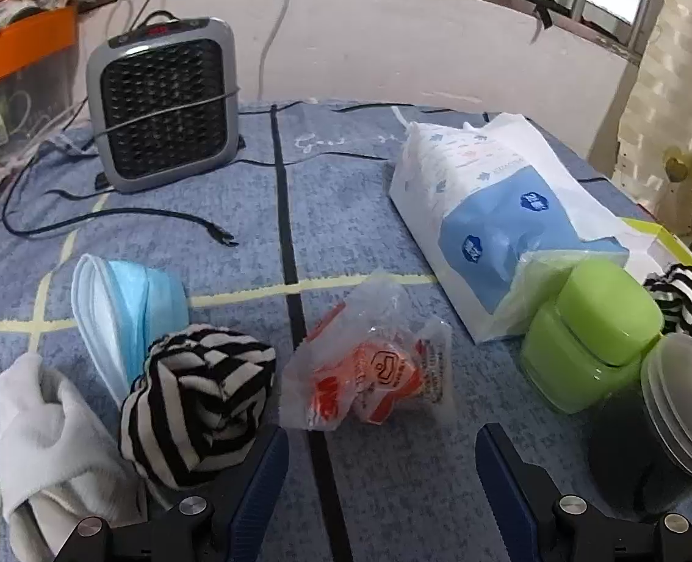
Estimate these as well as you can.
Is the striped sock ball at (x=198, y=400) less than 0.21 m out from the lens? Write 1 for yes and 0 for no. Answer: 1
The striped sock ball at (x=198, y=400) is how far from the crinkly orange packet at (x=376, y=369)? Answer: Somewhere around 60 mm.
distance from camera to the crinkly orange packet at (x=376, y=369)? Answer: The camera is 127 mm from the crinkly orange packet at (x=376, y=369).
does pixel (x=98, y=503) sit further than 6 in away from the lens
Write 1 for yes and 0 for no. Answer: 0
